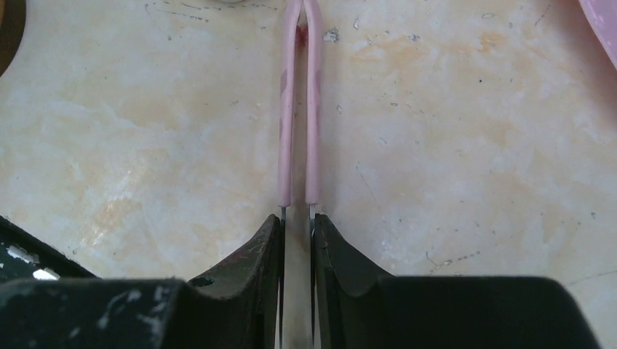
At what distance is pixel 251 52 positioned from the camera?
6.38 inches

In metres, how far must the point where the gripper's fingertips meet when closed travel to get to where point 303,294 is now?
0.038

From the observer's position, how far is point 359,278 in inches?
2.97

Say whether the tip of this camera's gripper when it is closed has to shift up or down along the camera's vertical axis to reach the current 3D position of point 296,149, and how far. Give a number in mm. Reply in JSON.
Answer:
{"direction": "up", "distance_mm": 34}

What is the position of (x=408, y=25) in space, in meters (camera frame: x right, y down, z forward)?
(0.053, -0.080, 0.166)

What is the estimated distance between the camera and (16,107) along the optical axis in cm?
15.6

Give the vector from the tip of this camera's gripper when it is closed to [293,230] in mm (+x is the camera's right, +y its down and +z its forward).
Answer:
(-4, 6, 7)

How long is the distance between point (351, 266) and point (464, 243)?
99mm

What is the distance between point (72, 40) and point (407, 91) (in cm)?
17.5

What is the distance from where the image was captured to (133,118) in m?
0.158

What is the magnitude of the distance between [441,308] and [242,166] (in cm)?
13.5

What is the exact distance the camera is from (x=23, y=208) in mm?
153

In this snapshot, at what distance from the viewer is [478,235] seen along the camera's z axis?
0.519 ft

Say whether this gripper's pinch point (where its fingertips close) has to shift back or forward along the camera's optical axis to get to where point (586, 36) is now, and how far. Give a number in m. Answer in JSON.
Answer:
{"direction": "forward", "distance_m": 0.019}

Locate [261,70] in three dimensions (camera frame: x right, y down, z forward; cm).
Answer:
(-2.4, -5.5, 16.2)

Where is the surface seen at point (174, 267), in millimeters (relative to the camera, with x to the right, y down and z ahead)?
(-65, 44, 153)

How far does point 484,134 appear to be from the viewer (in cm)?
16.2

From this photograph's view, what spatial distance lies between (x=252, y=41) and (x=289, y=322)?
143 millimetres

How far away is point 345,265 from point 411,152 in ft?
0.307

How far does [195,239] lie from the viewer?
6.07 inches

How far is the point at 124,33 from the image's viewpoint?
16.1cm

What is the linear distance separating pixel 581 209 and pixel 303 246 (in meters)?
0.145
